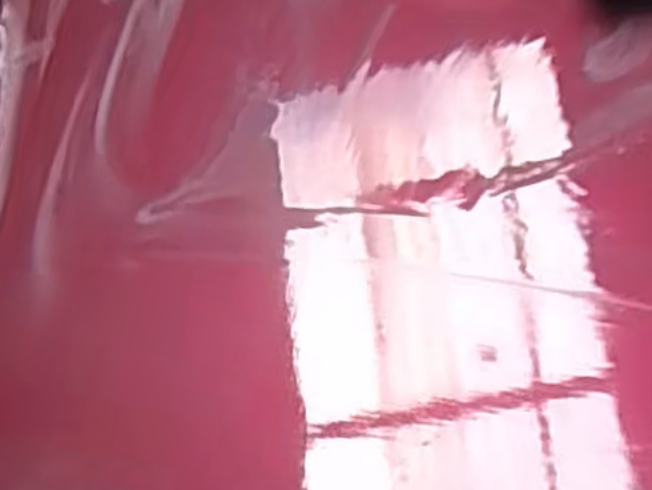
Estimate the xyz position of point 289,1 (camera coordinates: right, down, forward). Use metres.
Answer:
(-0.013, -0.084, 0.332)

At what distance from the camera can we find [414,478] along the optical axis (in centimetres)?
25.1

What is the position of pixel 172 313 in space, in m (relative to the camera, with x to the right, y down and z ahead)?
(-0.045, 0.020, 0.290)

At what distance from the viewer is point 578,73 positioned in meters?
0.306

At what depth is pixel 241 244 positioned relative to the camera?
0.295 metres

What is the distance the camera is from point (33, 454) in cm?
27.6

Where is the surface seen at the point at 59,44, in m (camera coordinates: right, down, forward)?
(-0.093, -0.070, 0.340)

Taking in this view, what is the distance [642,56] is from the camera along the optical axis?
1.012 feet

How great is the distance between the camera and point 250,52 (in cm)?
32.3

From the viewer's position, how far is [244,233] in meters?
0.297

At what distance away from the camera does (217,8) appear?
335mm

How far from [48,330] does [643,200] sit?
0.180 m

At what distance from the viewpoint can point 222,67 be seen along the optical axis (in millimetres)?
322
